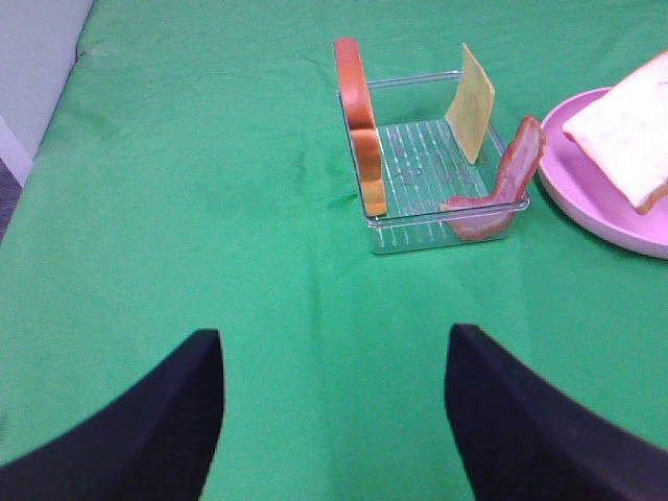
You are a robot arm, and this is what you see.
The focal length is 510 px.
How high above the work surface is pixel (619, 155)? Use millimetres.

44 mm

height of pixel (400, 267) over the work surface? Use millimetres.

0 mm

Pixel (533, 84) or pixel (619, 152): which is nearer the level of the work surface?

pixel (533, 84)

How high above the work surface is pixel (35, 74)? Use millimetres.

43 mm

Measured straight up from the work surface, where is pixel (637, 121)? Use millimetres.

62 mm

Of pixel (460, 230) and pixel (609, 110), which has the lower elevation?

pixel (460, 230)

